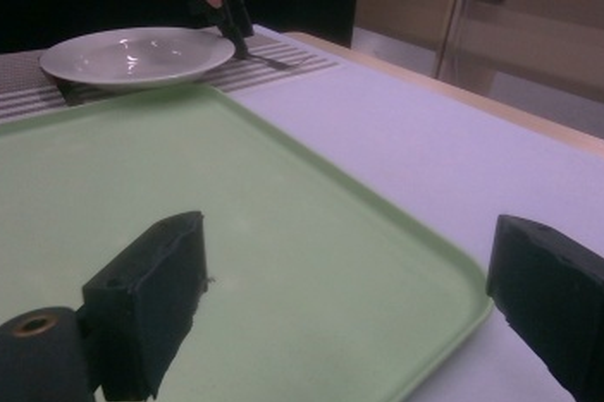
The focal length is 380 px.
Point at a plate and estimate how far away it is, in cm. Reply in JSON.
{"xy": [138, 54], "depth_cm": 49.1}
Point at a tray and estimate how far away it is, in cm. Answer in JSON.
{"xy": [119, 172], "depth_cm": 30.5}
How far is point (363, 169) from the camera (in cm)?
33.2
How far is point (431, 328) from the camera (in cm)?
20.9
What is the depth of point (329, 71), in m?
0.509
